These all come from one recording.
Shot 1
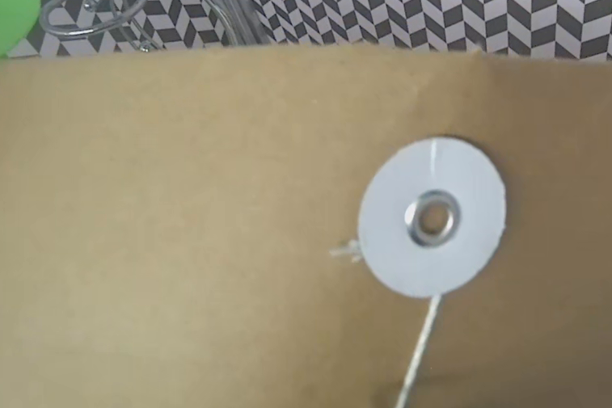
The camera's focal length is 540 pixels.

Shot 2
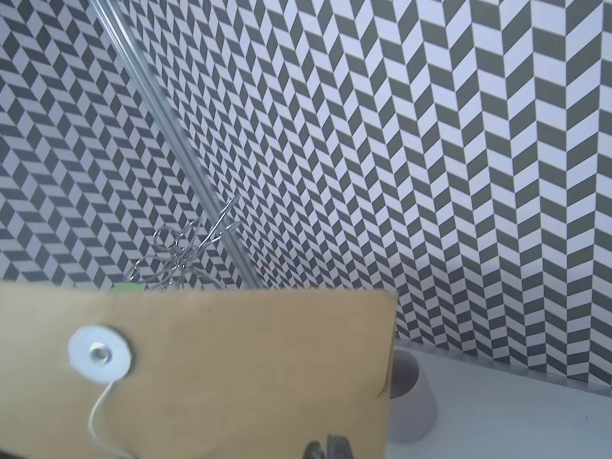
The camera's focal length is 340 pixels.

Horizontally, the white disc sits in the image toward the left.
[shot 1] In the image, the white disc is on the right.
